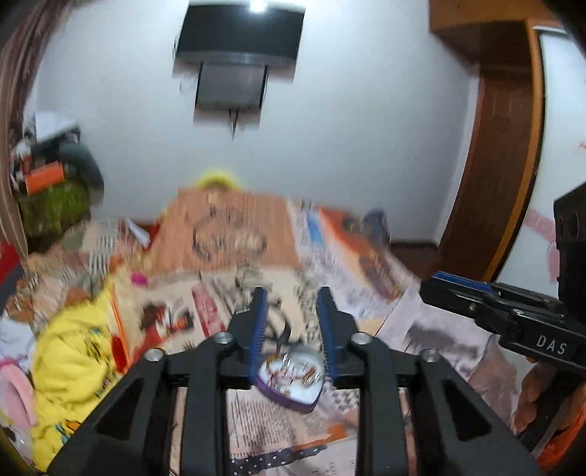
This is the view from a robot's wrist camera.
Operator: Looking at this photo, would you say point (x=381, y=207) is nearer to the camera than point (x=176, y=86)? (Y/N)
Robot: N
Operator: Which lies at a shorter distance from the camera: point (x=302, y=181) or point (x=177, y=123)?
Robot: point (x=177, y=123)
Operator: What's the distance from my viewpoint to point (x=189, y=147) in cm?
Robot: 127.8 centimeters
